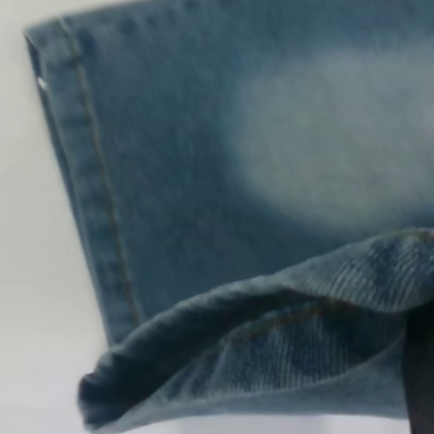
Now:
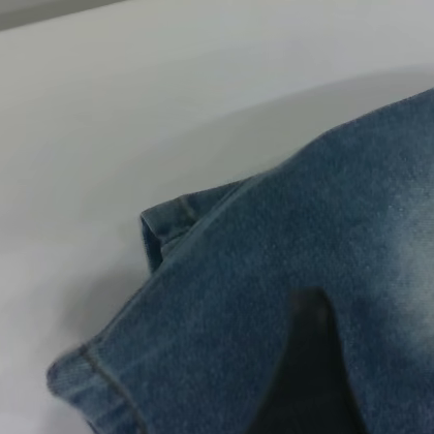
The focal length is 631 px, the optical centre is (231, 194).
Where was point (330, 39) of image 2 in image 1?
out of view
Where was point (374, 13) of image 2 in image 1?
out of view
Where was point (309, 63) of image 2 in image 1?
out of view
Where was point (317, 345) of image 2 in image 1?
on the gripper
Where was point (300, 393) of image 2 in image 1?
on the gripper
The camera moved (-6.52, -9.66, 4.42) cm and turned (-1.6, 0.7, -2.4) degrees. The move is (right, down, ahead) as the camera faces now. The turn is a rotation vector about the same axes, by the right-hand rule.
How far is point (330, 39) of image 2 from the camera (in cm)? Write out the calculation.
In image 1: out of view, so can't triangulate
Estimated depth ≈ 31.5 cm
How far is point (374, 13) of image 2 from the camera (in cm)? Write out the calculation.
In image 1: out of view, so can't triangulate
Estimated depth ≈ 32.1 cm
